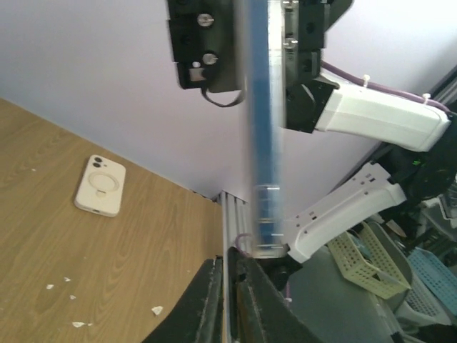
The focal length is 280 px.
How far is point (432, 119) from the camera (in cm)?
33.8
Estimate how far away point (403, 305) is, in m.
0.90
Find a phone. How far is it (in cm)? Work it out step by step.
Pixel: (98, 196)
Edges: (81, 179), (121, 192)
Span in pixels = sqrt((121 - 81)**2 + (192 - 179)**2) = 42 px
True span ~ 7.5 cm
Distance = focal length * true span / span in pixels = 280 * 7.5 / 42 = 50.0 cm
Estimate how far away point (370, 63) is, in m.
0.62
